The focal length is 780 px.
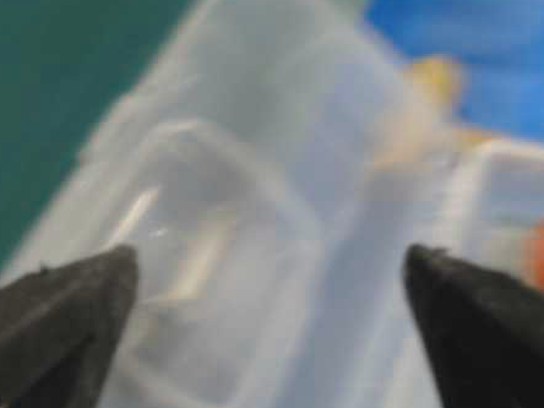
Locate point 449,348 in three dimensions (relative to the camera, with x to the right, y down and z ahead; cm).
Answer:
(3.2, 2.6, 14.2)

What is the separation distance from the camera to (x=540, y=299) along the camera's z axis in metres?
0.12

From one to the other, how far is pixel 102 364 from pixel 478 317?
6.9cm

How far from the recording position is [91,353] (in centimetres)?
14.1

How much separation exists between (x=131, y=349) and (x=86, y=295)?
256 millimetres

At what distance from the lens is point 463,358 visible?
0.14 meters

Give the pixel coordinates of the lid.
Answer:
[228,265]

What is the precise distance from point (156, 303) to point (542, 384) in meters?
0.31

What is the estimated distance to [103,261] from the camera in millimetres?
145

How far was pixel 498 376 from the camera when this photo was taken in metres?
0.11

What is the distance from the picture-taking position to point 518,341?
4.13 inches

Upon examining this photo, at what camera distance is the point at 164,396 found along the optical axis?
384 millimetres

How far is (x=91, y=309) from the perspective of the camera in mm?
136

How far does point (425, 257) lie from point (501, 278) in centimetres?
2.0

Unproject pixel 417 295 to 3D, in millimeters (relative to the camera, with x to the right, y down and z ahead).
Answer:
(29, 18, 156)
